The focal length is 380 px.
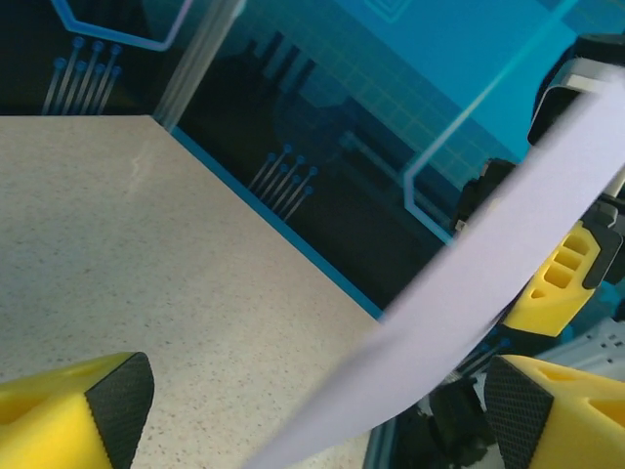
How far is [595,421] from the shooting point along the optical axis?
0.198 ft

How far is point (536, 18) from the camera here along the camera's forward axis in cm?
62.2

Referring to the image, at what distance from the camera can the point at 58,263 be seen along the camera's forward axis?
0.432 metres

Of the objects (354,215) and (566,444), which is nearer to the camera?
(566,444)

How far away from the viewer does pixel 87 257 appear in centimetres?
46.3

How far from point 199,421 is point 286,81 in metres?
0.648

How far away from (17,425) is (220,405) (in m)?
0.411

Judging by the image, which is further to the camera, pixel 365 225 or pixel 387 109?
pixel 365 225

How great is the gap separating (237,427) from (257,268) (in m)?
0.289

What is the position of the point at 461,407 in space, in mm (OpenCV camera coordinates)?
(192, 224, 486)

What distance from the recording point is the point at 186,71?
820mm

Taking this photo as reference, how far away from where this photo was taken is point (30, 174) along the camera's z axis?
50.2 centimetres

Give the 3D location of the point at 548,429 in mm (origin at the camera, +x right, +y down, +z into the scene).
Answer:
(44, 36, 69)

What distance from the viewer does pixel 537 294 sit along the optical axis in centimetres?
18.0

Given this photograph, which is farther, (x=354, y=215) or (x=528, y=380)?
(x=354, y=215)

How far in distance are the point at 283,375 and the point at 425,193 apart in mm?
448

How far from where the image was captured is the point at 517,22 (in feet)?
2.079

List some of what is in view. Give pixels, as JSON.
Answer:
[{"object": "paper", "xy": [458, 293]}]
